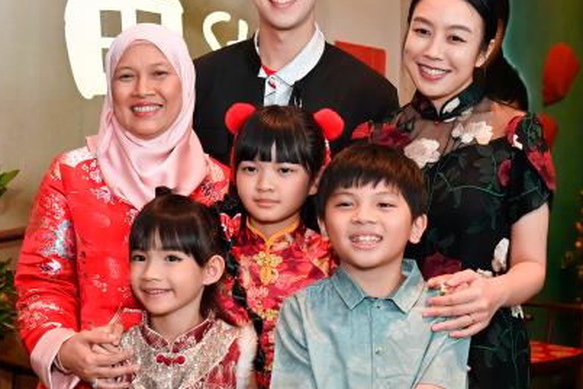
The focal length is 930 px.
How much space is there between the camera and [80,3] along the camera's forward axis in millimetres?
3106

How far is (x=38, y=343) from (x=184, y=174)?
41cm

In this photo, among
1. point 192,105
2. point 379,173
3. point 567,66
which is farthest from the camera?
point 567,66

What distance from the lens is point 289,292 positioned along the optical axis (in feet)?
5.49

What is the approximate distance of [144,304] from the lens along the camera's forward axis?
1555mm

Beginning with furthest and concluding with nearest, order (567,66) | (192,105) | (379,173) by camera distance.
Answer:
(567,66) → (192,105) → (379,173)

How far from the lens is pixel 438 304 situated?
4.87ft

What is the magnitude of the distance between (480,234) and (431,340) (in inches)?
10.0

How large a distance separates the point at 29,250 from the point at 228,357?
1.45 ft

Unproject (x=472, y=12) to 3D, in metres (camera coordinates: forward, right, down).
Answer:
(1.67, 0.32, -0.33)

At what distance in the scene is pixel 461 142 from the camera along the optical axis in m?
1.68

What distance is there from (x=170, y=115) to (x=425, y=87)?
48cm

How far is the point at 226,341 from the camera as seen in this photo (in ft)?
5.18

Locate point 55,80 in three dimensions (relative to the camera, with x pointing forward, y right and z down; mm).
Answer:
(3072, -768, -370)

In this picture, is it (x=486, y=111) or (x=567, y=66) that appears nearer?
(x=486, y=111)

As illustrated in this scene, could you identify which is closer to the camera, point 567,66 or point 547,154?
point 547,154

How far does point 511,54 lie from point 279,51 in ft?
10.9

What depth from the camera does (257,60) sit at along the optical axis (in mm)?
2073

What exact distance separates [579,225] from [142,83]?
4157mm

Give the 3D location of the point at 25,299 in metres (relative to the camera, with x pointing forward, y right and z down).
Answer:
(1.71, -0.49, 0.19)

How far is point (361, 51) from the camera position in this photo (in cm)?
411

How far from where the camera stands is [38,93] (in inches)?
119

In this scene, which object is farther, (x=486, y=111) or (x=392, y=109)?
(x=392, y=109)
